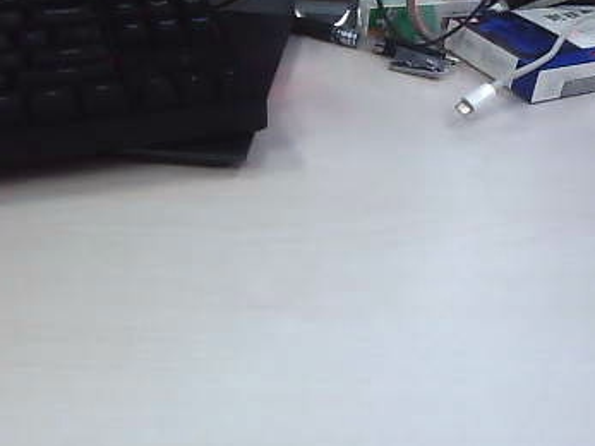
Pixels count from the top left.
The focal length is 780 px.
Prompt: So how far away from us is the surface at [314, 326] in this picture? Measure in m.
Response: Around 0.316 meters

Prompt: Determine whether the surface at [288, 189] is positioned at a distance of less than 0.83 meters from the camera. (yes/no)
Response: Yes

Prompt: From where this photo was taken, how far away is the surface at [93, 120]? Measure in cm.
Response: Around 38.5 centimeters

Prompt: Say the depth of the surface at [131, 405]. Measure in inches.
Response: Around 10.9 inches

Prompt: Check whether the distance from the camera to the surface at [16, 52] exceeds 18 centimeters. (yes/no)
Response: Yes

